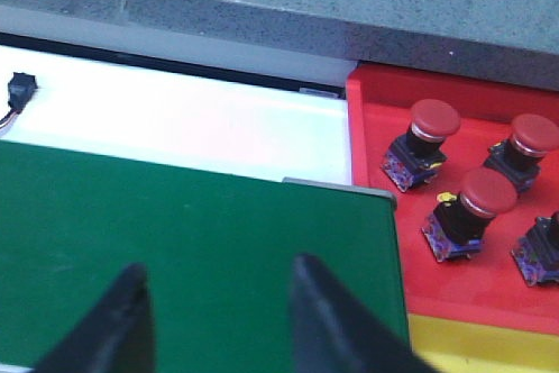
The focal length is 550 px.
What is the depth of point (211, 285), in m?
0.323
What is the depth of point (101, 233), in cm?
33.9
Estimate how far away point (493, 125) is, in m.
0.535
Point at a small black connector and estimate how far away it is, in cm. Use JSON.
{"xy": [21, 87], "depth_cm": 49.7}
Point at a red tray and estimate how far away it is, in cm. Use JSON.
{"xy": [483, 289], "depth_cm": 41.2}
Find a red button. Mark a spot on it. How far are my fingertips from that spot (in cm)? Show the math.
Where the fingertips would meet: at (224, 300), depth ~ 11.7 cm
Red button: at (436, 118), depth ~ 42.3 cm
Forward = object depth - fingertip depth = 42.3 - 11.7 = 30.6 cm
Right of the fingertips ~ 16.4 cm
Down from the fingertips ~ -5.7 cm
Straight-line distance = sqrt(forward**2 + right**2 + down**2) = sqrt(30.6**2 + 16.4**2 + (-5.7)**2) = 35.2 cm
